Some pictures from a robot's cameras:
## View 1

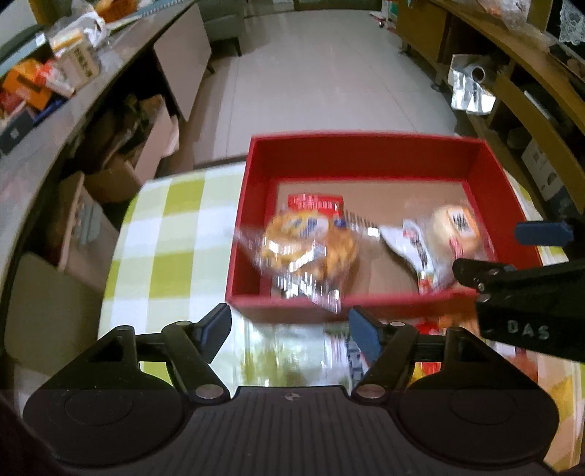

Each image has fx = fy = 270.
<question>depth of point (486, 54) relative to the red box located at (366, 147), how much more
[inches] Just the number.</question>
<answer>12.3</answer>
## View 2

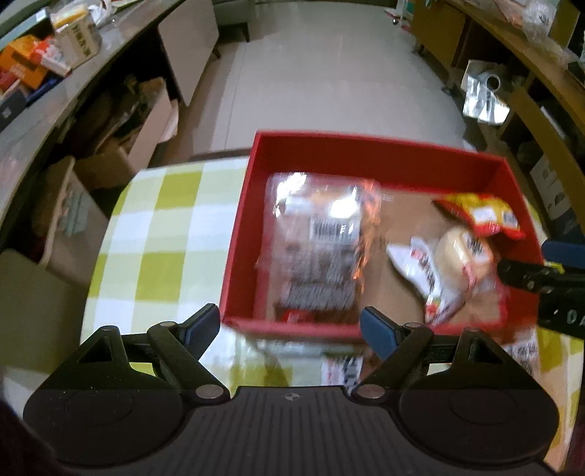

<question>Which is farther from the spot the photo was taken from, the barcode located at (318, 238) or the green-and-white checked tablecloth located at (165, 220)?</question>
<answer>green-and-white checked tablecloth</answer>
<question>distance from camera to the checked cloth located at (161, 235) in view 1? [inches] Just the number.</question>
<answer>12.3</answer>
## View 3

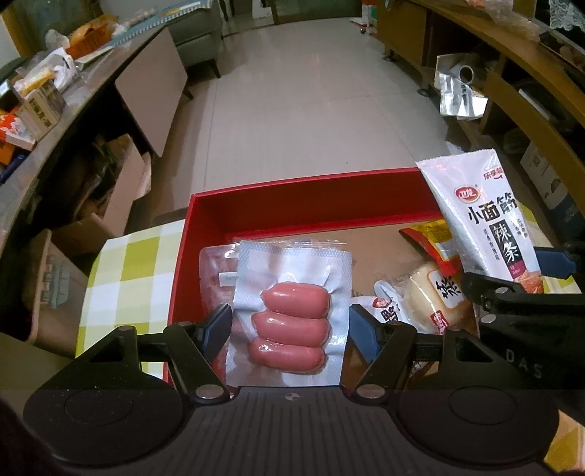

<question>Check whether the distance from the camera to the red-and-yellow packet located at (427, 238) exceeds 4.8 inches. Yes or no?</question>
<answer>Yes.</answer>
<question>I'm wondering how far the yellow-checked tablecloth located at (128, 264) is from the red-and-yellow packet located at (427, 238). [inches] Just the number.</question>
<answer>13.1</answer>
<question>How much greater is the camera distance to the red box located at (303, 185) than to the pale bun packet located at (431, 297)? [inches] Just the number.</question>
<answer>2.0</answer>
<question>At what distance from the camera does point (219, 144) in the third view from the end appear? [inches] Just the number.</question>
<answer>30.8</answer>
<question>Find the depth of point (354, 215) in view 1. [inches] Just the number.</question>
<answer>11.7</answer>
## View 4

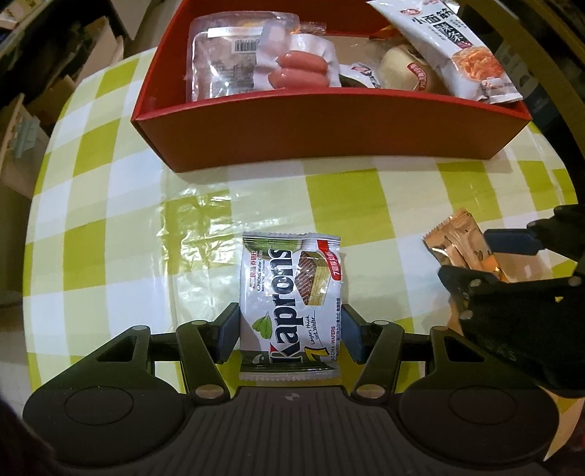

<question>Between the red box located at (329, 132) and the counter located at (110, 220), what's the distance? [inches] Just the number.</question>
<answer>7.2</answer>
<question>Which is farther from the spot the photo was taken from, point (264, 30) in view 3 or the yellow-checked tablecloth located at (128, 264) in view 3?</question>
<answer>point (264, 30) in view 3</answer>
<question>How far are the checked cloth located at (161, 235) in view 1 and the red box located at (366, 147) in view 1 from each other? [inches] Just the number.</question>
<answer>10.4</answer>
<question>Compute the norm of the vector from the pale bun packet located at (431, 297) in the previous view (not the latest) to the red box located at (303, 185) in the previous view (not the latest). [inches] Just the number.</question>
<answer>5.5</answer>
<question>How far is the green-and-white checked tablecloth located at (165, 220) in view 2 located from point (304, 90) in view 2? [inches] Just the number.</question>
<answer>29.6</answer>
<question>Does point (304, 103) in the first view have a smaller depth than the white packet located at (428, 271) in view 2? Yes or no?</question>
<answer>No.</answer>
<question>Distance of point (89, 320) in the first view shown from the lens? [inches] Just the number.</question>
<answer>10.7</answer>
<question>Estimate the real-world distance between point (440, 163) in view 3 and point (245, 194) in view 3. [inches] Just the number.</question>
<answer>6.4</answer>
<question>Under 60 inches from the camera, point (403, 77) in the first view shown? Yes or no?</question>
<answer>Yes.</answer>
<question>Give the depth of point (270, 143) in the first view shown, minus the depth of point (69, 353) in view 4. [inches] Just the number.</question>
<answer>4.8</answer>
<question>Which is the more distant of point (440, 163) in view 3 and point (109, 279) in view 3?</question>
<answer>point (109, 279) in view 3</answer>
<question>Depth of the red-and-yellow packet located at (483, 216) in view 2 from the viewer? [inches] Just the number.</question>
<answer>8.1</answer>
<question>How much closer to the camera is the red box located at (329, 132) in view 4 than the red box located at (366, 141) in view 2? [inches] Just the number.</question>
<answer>3.1</answer>
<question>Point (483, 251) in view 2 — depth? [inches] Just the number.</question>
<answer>8.1</answer>
